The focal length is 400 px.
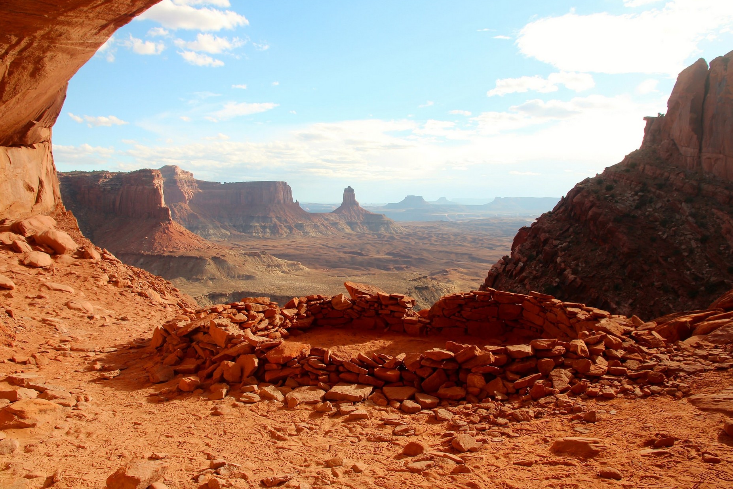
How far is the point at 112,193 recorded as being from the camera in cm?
7339

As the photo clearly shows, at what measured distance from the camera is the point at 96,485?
4838 mm

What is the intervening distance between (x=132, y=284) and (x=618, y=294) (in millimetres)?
26969

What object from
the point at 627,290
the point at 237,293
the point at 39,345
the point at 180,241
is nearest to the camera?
the point at 39,345

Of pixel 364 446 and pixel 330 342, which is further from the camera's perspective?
pixel 330 342

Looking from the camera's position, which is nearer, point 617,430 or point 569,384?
point 617,430

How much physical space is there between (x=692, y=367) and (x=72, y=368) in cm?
1259

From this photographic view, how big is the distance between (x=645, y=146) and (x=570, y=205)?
9.12 metres

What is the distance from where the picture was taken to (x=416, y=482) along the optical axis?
15.8 ft

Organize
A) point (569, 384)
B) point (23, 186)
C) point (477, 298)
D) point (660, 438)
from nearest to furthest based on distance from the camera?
point (660, 438)
point (569, 384)
point (477, 298)
point (23, 186)

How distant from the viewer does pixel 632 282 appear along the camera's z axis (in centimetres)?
2554

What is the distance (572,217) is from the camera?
32.1 meters

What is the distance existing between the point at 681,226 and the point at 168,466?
32.1 meters

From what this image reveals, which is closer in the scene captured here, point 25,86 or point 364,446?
point 364,446

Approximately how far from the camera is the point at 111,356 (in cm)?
1022

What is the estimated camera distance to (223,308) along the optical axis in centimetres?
1165

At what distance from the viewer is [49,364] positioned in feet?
29.8

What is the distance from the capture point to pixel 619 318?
10198 mm

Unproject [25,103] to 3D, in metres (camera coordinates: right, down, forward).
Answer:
(-10.21, -4.23, 11.97)

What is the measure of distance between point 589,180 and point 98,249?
118 feet

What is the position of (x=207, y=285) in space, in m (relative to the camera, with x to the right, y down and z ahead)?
(-24.03, 6.17, 60.48)

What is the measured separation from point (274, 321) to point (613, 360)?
27.5ft

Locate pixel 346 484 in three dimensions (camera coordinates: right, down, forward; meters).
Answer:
(-0.25, 2.92, 4.90)
